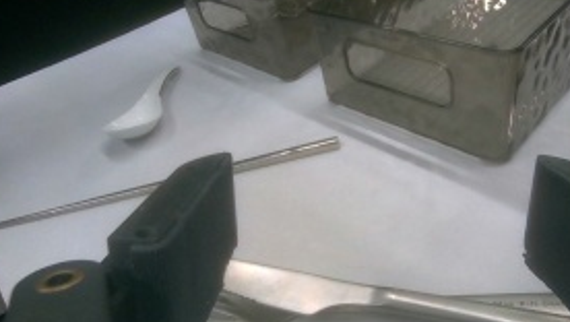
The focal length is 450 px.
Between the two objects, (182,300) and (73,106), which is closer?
(182,300)

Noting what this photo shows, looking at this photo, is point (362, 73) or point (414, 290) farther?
point (362, 73)

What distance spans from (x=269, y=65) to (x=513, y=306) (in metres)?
0.283

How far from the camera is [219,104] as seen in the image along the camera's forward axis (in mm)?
390

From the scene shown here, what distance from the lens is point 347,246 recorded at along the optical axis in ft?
0.795

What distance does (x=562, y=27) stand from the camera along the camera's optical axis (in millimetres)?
240

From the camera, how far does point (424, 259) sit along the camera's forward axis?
0.224 metres

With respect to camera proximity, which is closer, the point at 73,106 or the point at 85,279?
the point at 85,279

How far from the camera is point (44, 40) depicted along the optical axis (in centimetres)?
93.2

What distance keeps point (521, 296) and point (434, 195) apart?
0.076 metres

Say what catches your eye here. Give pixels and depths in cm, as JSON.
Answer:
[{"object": "cutlery", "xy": [399, 300], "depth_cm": 19.4}]

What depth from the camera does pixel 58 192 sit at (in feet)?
1.129

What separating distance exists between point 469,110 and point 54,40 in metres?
0.916

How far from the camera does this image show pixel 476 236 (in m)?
0.225

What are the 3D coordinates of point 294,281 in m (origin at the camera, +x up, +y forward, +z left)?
(-0.058, 0.219, -0.005)

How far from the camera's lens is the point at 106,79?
1.564ft

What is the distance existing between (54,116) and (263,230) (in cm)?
27.3

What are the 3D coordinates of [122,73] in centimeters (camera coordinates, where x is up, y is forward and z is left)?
(9.0, 48.0, 16.4)
